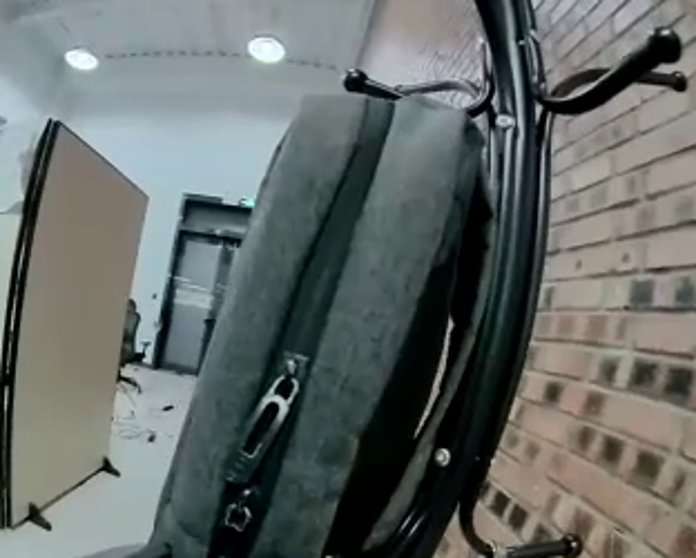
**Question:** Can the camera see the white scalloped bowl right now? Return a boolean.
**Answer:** false

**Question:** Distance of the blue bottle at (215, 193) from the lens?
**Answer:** blue bottle not visible

**Question:** Depth comparison between the spot at (92, 438) and the spot at (45, 356): which is farther?
**Answer:** the spot at (92, 438)

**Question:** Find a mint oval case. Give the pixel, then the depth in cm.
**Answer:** not in frame

